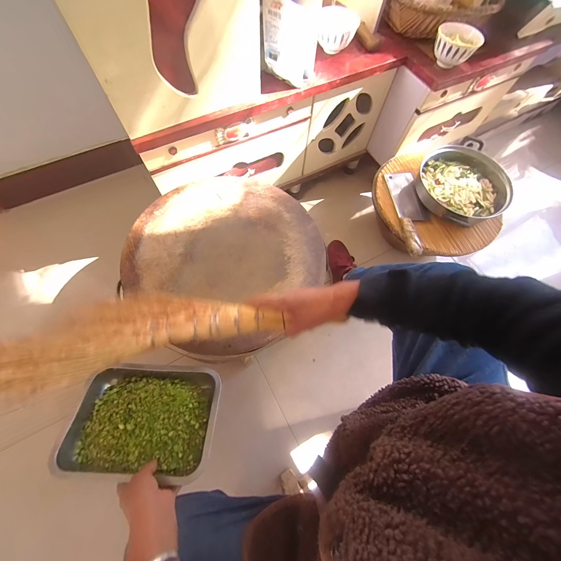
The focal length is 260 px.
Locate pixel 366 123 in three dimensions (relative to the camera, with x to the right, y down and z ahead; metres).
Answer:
(0.306, -0.559, 0.921)

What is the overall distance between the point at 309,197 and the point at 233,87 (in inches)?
21.54

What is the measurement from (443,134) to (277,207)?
2.499 feet

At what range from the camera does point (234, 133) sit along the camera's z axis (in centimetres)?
65.1

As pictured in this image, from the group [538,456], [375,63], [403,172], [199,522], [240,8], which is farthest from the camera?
[403,172]

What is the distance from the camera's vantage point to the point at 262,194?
705mm

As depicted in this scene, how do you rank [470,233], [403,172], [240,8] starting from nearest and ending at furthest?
1. [240,8]
2. [470,233]
3. [403,172]

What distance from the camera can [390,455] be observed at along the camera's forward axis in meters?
0.209

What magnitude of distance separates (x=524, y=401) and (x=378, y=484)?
122 mm

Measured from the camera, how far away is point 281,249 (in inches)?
25.10

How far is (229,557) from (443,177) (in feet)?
3.349

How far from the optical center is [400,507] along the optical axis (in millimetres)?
189

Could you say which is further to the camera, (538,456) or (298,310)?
(298,310)

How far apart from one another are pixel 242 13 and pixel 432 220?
700mm

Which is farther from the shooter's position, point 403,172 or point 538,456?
point 403,172

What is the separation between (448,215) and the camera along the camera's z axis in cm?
72.8

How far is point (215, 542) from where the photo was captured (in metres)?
0.349

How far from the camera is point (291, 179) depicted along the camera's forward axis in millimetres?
932

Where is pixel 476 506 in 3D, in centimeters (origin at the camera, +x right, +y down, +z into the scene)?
(11.9, 13.7, 15.6)

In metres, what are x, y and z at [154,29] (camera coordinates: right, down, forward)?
(-0.210, -0.418, 0.430)

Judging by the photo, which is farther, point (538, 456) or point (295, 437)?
point (295, 437)

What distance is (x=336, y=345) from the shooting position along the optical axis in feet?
2.640

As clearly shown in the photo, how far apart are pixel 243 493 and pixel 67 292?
0.842 m
